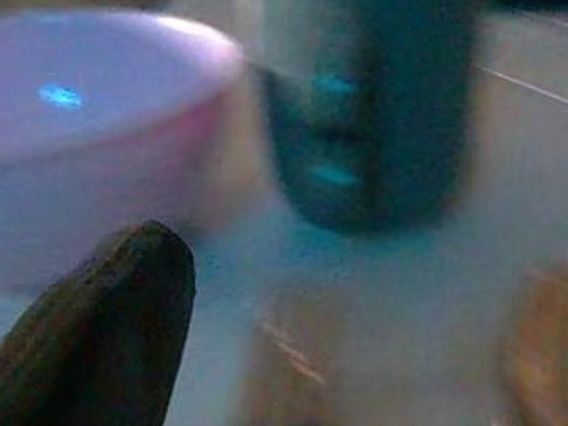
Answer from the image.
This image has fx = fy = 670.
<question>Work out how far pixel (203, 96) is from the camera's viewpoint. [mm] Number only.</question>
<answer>194</answer>
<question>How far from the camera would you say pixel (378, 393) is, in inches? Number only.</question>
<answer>6.2</answer>
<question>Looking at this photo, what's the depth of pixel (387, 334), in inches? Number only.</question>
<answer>6.9</answer>
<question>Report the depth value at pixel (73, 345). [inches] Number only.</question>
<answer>2.8</answer>
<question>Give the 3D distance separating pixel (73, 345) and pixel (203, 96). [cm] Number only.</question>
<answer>13.2</answer>
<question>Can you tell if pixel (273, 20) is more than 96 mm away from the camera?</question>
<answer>Yep</answer>
